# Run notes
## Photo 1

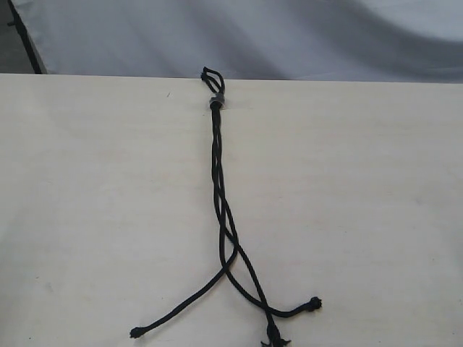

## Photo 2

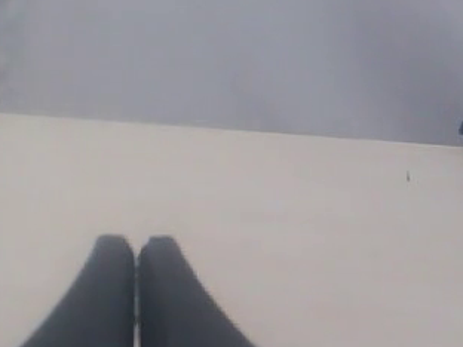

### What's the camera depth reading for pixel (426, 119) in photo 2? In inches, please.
36.0

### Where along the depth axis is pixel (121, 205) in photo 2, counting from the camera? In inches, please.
21.8

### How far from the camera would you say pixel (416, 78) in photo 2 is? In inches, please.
35.0

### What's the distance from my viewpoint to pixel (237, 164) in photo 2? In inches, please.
25.0

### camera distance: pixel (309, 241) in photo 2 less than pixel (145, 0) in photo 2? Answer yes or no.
yes

